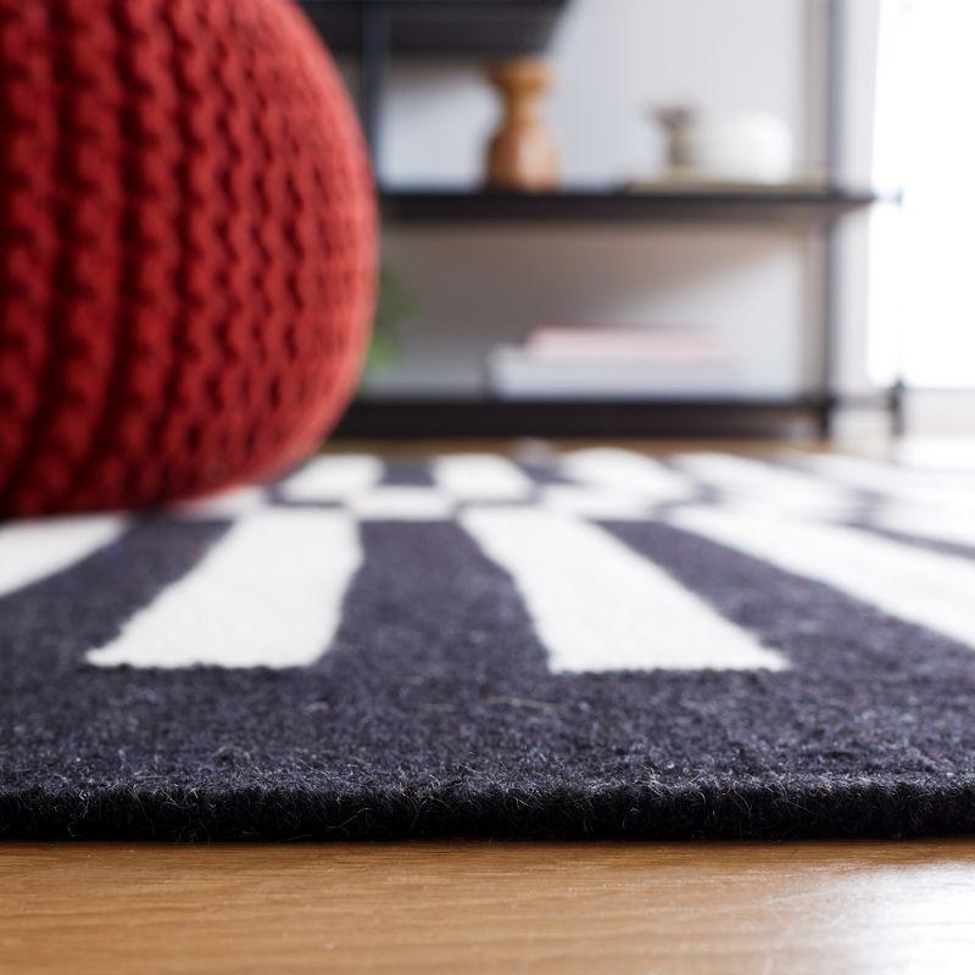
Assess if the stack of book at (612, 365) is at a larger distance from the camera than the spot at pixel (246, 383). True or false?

true

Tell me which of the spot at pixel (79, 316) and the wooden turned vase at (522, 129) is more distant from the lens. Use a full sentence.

Of the spot at pixel (79, 316) and the wooden turned vase at (522, 129), the one sitting further away is the wooden turned vase at (522, 129).

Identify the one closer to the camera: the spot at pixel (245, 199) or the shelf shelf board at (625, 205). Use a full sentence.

Of the spot at pixel (245, 199) and the shelf shelf board at (625, 205), the one in front from the camera's view is the spot at pixel (245, 199).

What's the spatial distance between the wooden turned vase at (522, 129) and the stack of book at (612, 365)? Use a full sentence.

The stack of book at (612, 365) lies at a distance from the wooden turned vase at (522, 129) of about 0.3m.

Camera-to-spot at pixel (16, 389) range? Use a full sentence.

The spot at pixel (16, 389) is at a depth of 1.2m.

